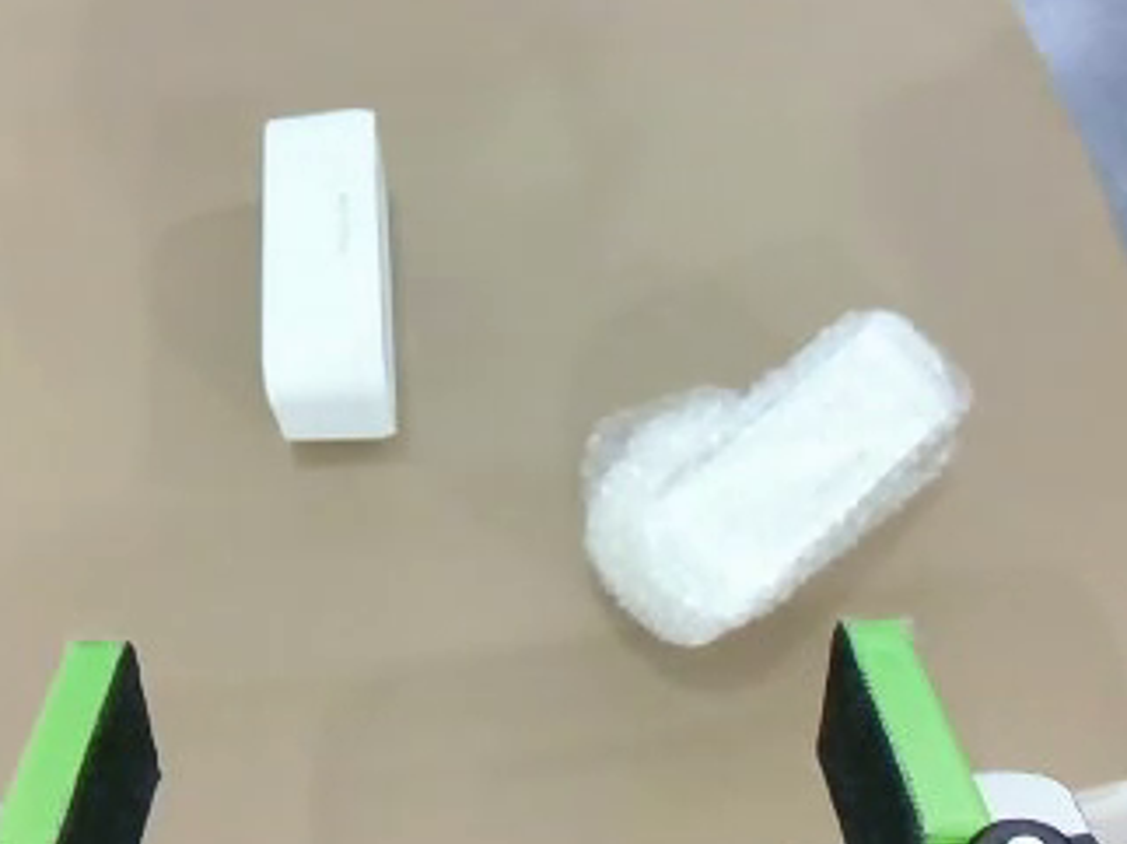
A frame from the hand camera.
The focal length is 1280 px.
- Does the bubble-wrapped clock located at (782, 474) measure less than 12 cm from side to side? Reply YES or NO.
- YES.
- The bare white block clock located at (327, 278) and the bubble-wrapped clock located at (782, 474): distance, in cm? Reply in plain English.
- About 19.1 cm.
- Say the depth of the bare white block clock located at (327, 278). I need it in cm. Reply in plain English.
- 50.2 cm from the camera.
